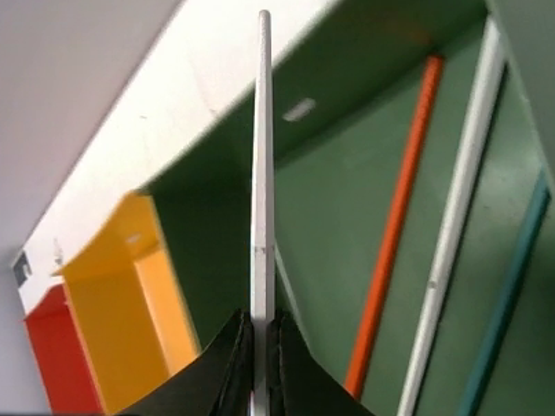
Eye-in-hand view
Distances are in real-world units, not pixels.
(1) Distance of the spot at column 448, row 314 relative to the spot at column 288, row 361? A rough figure will do.
Solution: Approximately 13 centimetres.
(2) checking depth order, the spot at column 552, row 357 or the spot at column 426, row 356 nearer the camera?
Solution: The spot at column 552, row 357 is closest.
(3) Of the two, the spot at column 288, row 361 and the spot at column 448, row 314, which is closest to the camera?
Solution: Should be the spot at column 288, row 361.
